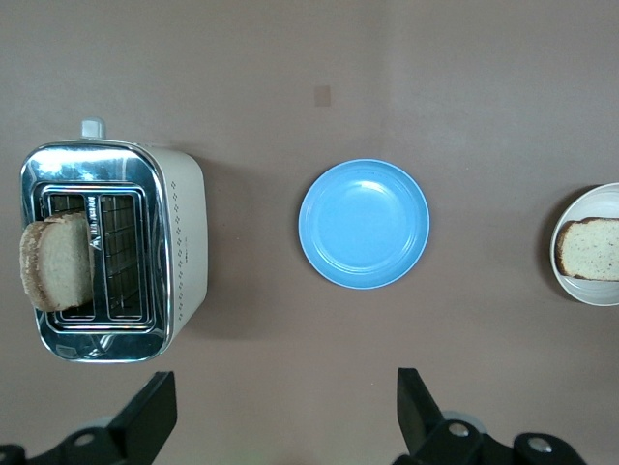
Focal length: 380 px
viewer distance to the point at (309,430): 65.1 cm.
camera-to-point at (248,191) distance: 57.6 cm.
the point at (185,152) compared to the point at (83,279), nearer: The point at (83,279).
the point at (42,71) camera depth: 53.8 cm.
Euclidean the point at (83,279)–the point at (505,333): 63.0 cm.
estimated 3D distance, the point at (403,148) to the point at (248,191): 24.7 cm.
